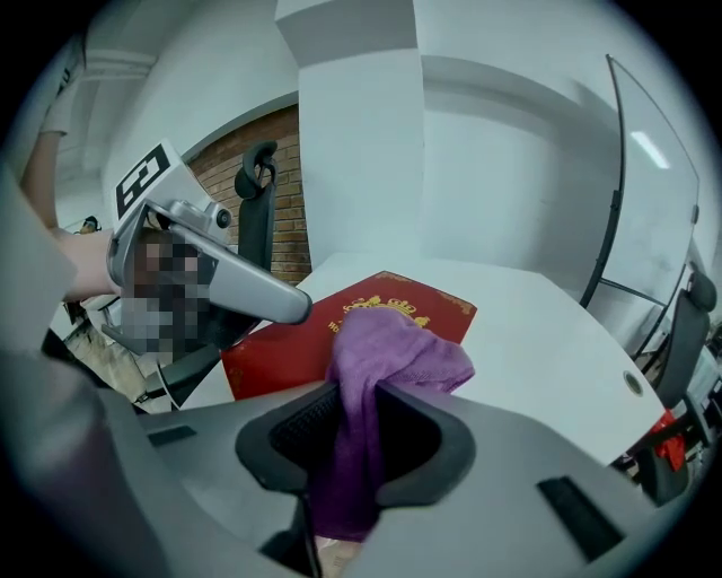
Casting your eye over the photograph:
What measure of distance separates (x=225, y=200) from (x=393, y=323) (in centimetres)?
123.0

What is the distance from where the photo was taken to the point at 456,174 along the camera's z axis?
42.1cm

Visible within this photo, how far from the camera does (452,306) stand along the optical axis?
21.1cm

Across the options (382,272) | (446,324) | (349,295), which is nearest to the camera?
(446,324)

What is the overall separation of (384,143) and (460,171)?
0.248m

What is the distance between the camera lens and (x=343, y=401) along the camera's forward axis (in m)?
0.094

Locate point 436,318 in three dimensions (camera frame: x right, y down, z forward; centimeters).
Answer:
(8.8, 3.0, 19.1)

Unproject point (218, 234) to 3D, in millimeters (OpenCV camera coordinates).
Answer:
(-130, -54, 123)

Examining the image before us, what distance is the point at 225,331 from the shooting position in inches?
4.59

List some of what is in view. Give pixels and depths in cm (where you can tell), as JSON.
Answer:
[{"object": "book", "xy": [334, 327]}, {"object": "cloth", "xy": [378, 362], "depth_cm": 10.6}]

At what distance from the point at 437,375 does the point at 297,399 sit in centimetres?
9.6

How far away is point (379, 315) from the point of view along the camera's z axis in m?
0.134

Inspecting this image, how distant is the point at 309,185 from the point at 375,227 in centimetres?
27.6

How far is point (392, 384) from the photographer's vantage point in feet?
0.310

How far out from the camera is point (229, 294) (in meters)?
0.085

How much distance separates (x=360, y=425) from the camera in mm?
91

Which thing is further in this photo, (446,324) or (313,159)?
(313,159)

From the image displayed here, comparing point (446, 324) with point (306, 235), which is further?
point (306, 235)
